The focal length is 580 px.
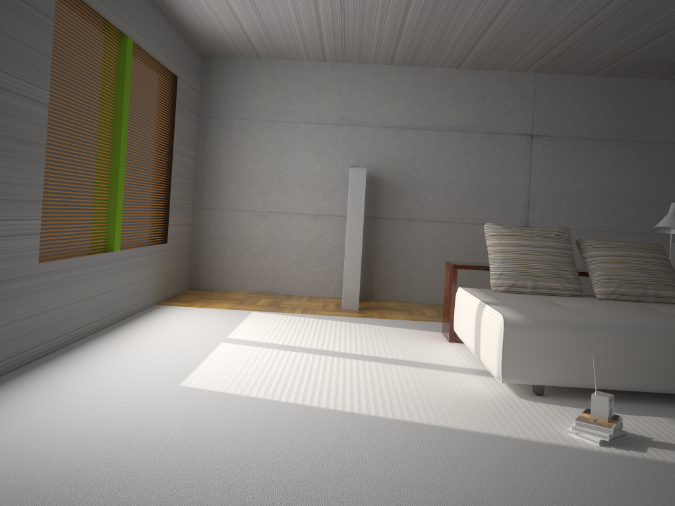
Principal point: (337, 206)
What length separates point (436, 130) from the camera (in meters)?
7.76

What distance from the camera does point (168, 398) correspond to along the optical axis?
3.35 meters

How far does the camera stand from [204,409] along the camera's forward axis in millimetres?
3202

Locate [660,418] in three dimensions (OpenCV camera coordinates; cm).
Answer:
(194, 127, 350)

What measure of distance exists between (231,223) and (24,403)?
475 cm

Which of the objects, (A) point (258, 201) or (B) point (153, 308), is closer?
(B) point (153, 308)

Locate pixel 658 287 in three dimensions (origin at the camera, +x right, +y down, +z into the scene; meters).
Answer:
(2.70, 0.68, 4.90)

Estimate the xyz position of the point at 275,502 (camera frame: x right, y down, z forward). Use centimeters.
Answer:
(-24, 113, 223)

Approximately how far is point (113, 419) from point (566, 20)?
5.24 metres

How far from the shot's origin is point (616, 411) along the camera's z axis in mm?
3588

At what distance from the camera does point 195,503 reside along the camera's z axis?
85.9 inches

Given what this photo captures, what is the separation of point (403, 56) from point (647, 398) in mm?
4822

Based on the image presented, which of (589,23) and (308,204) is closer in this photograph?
(589,23)

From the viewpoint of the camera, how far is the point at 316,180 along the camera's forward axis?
25.5ft

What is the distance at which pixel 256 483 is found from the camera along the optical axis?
2373 mm

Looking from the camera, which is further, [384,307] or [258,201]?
[258,201]

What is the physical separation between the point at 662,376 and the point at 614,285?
1.29 m

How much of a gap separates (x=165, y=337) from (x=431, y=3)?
3.84m

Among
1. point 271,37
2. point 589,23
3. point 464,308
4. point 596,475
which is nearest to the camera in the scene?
point 596,475

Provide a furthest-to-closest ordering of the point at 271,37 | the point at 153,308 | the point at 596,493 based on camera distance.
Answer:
the point at 271,37
the point at 153,308
the point at 596,493

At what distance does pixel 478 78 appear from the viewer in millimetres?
7760

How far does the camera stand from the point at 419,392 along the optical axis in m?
3.75

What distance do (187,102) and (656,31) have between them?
5.27 metres
